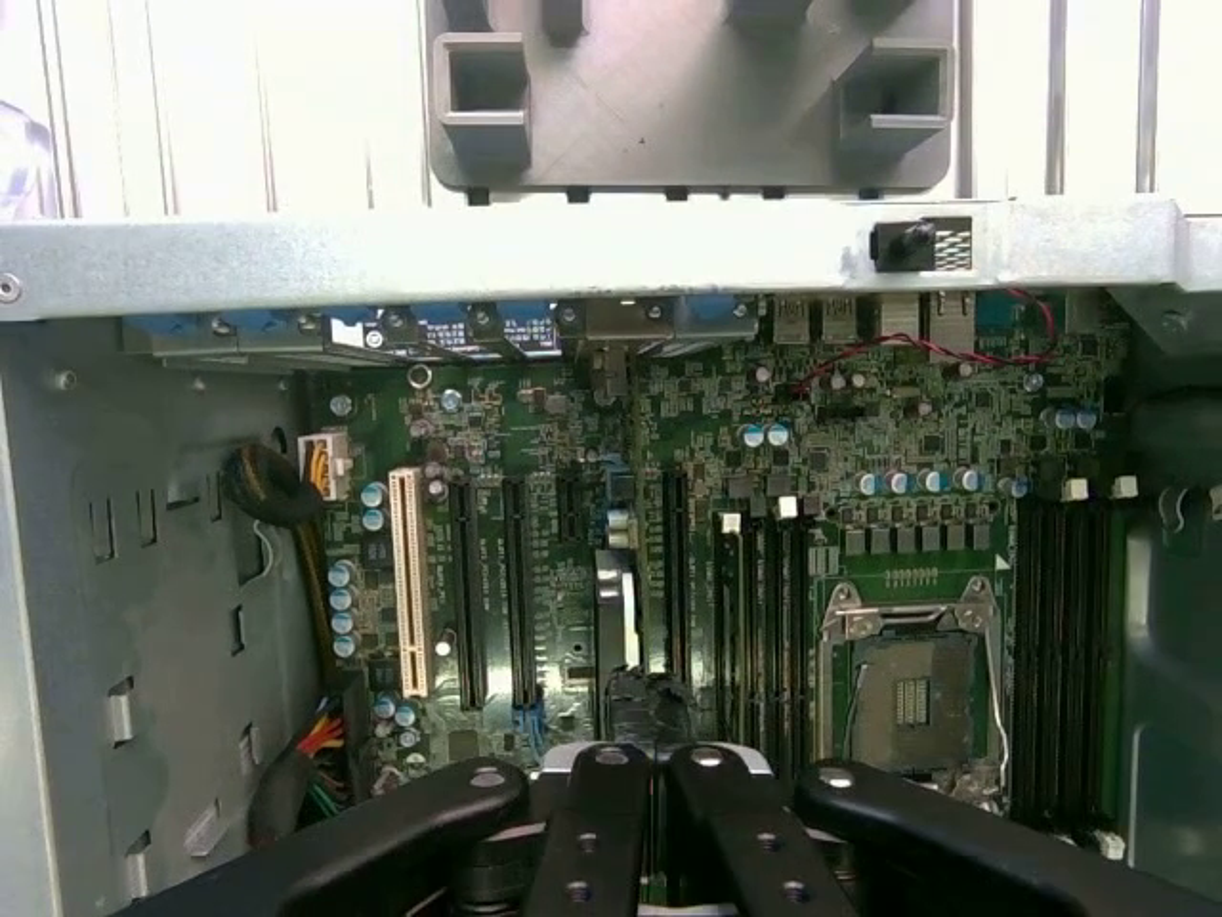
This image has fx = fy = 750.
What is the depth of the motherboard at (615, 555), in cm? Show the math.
Actual span ≈ 28.8 cm
Edges: (328, 561), (1055, 547)
Apparent span = √((1055 - 328)² + (561 - 547)²) = 727 px
Depth = focal length × actual span / apparent span = 750 × 28.8 / 727 = 29.7 cm
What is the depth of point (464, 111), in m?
0.27
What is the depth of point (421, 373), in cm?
28.5
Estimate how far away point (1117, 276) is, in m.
0.14
